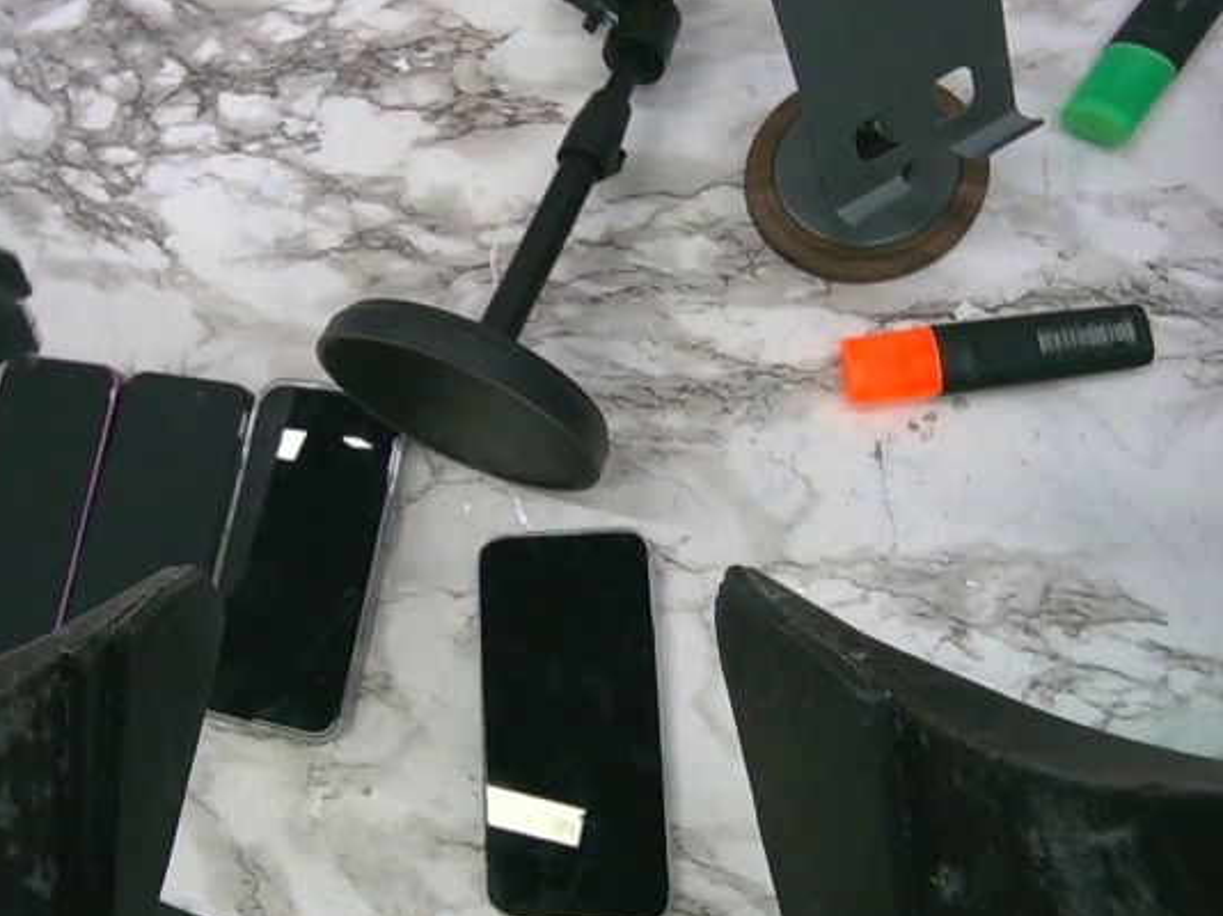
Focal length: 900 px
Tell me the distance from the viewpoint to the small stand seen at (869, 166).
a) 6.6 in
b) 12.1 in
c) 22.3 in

b

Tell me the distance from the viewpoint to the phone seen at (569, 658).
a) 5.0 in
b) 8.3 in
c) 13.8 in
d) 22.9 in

c

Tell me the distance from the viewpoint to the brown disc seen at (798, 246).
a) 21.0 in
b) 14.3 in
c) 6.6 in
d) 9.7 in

b

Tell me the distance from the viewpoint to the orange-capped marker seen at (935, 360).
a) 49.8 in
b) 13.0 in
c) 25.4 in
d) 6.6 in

b

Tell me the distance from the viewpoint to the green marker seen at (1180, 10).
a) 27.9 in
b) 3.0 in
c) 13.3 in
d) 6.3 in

c

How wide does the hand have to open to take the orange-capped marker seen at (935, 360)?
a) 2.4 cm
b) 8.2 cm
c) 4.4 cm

a

